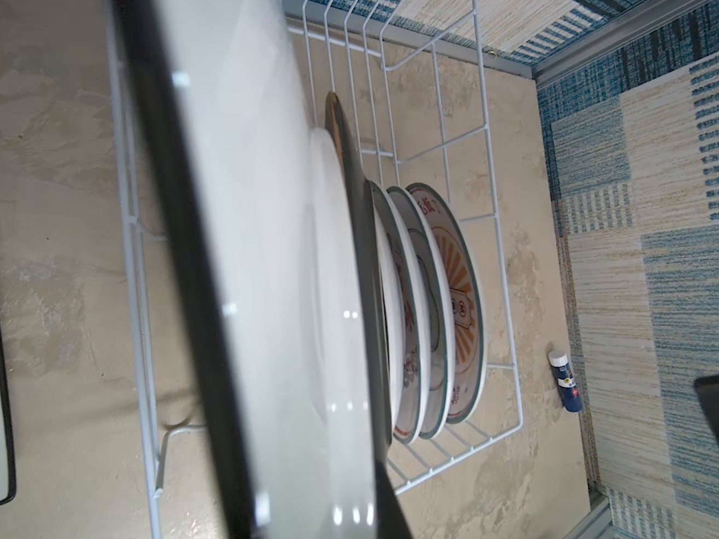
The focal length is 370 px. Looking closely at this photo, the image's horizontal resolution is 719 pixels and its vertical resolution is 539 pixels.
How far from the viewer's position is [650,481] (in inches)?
24.81

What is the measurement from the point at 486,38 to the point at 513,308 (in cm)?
38.9

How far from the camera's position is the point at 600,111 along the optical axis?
0.634 metres

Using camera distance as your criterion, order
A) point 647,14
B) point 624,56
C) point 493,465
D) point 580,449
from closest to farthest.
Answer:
1. point 493,465
2. point 647,14
3. point 624,56
4. point 580,449

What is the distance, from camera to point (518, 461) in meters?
0.551

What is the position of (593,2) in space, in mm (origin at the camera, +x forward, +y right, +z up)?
(538, 330, 353)

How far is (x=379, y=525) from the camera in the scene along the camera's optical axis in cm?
7.2

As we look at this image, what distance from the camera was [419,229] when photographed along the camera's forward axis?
0.804 ft

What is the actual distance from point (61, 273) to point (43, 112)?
11.6 centimetres

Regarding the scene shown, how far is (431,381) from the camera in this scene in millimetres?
236

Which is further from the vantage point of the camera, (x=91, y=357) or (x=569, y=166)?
(x=569, y=166)

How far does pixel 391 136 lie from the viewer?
45.6cm

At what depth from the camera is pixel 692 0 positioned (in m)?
0.526

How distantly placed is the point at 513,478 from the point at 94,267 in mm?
577

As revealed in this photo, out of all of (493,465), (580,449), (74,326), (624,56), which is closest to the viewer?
(74,326)

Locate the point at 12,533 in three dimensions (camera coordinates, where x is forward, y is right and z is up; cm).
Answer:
(24.1, -23.9, -17.1)

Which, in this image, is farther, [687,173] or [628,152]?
[628,152]

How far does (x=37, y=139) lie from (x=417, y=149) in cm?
38.6

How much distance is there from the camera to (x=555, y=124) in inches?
27.38

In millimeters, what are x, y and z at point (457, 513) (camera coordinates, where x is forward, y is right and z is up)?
(475, 123, -292)

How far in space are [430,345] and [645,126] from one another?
59.3cm

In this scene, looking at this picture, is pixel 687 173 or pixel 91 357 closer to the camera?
pixel 91 357

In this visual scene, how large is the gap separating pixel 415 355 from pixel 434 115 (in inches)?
15.07
